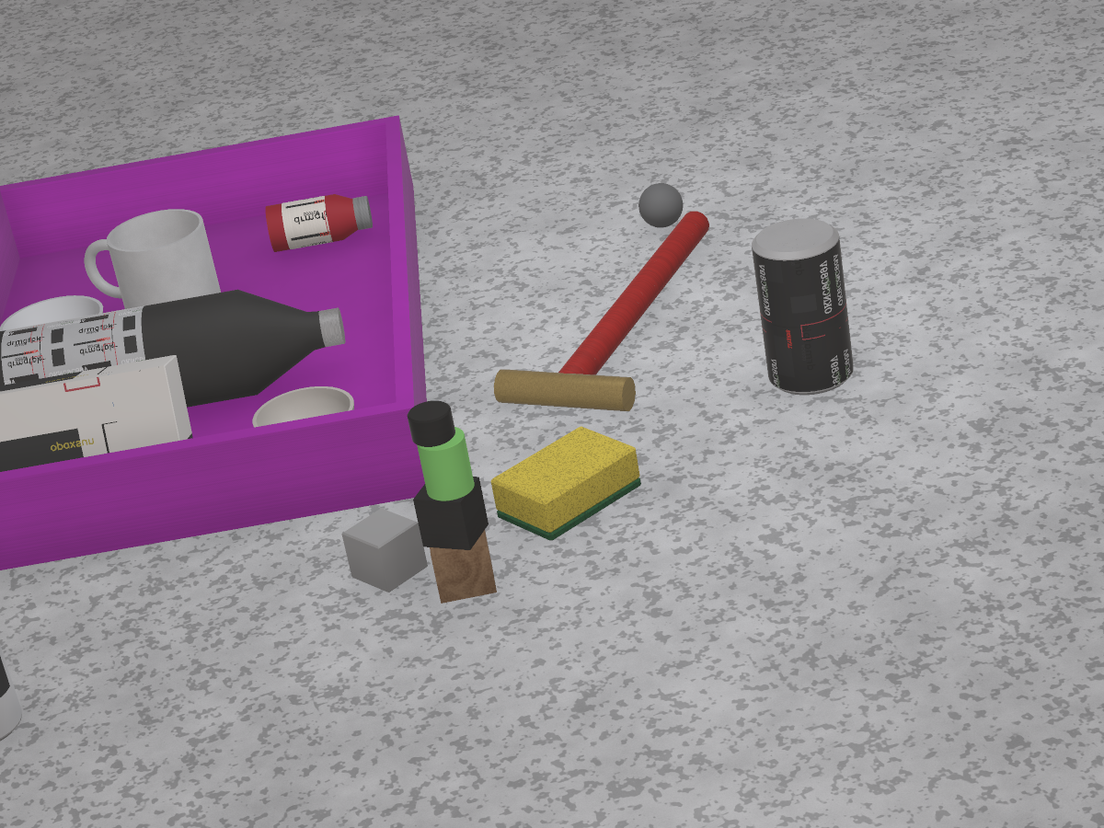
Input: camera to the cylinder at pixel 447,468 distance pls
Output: Approximately 1.58 meters
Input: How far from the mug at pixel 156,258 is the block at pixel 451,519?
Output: Approximately 0.56 meters
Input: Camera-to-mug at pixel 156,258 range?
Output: Approximately 2.04 meters
